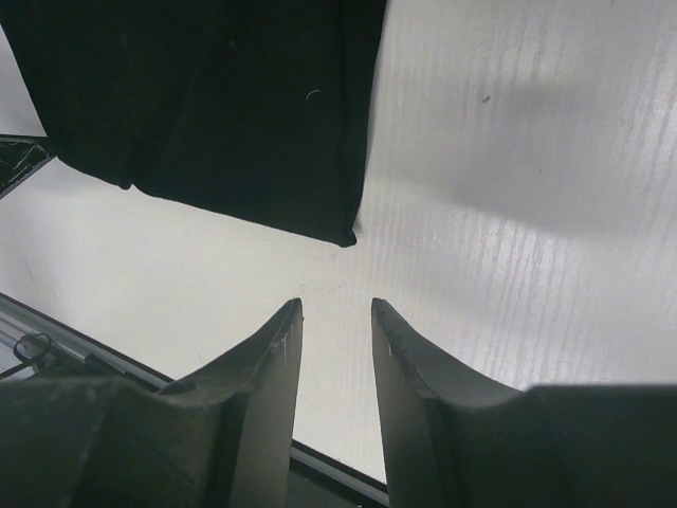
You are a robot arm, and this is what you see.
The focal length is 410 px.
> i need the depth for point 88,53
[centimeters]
About 25.0 cm.
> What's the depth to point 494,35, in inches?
About 6.6 in.
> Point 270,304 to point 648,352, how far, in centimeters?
About 21.3 cm.
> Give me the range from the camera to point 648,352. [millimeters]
About 186 mm.
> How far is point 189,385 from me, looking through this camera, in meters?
About 0.076 m.
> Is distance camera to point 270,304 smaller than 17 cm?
No.
